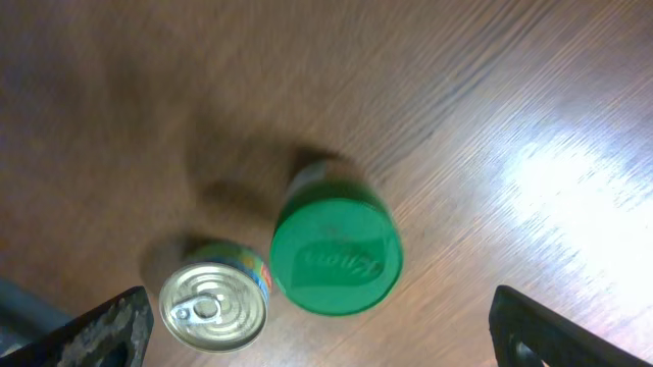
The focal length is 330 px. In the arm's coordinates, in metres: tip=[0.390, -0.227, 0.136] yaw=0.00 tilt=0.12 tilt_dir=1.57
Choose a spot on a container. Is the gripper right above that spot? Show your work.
Container: pixel (337, 258)
Going straight down, the gripper lands at: (324, 216)
Error right in the picture ≈ 0.007 m
Error up in the picture ≈ -0.022 m
Picture right, in the arm's axes = (cos(yaw), sin(yaw)) = (cos(0.00), sin(0.00)) = (1.000, 0.000)
Picture up, in the arm's axes = (-sin(yaw), cos(yaw)) = (0.000, 1.000)
Move = error right × picture right + error up × picture up = 0.007 × (1.000, 0.000) + (-0.022) × (0.000, 1.000) = (0.007, -0.022) m
Goal = tip + move = (0.390, -0.227) + (0.007, -0.022) = (0.397, -0.249) m
Length of the move = √(0.007² + (-0.022)²) = 0.023 m
Lined up (within 0.02 m)? 0.023 ≥ 0.02, so no
